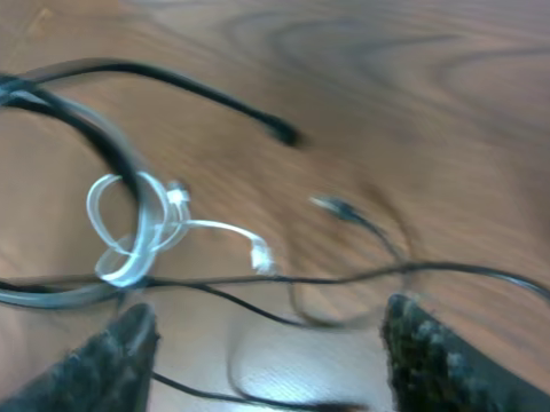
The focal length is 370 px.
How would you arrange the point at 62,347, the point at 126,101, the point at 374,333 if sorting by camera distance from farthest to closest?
the point at 126,101, the point at 62,347, the point at 374,333

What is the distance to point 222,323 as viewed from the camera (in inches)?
13.94

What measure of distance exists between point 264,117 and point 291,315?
21.8 centimetres

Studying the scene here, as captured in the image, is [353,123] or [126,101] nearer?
[353,123]

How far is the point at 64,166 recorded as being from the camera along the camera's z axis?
0.548 meters

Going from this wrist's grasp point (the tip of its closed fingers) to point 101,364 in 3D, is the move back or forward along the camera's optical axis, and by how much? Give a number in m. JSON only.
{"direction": "back", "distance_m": 0.027}

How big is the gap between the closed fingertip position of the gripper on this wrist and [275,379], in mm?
249

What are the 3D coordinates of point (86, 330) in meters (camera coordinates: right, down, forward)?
(-0.219, 0.144, 0.422)

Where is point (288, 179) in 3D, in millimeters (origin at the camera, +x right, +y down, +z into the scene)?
(13, -27, 378)

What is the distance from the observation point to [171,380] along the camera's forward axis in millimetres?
356

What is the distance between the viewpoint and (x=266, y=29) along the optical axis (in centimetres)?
46.8

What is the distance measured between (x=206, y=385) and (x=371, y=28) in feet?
1.308

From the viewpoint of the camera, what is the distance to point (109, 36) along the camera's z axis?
24.54 inches

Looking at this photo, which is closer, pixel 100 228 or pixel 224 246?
pixel 224 246

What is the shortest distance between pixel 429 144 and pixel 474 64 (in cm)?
8.6

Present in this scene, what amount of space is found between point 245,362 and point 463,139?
0.272 m

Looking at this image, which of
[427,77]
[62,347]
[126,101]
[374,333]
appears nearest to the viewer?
[374,333]

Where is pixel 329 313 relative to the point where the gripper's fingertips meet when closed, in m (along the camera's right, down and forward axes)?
(0.050, 0.056, 0.222)

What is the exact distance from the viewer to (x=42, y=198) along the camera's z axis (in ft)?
1.789

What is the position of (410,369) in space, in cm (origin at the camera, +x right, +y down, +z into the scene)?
(3.0, 3.7, 8.5)

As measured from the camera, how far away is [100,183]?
50.0cm

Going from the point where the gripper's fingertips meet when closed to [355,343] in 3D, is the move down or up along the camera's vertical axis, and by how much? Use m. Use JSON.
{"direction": "down", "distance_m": 0.076}

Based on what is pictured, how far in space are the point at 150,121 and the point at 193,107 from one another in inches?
2.74

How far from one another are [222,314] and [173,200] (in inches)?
5.93

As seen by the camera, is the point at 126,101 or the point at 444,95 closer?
the point at 444,95

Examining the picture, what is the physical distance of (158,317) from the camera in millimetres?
387

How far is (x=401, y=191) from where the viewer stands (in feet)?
1.074
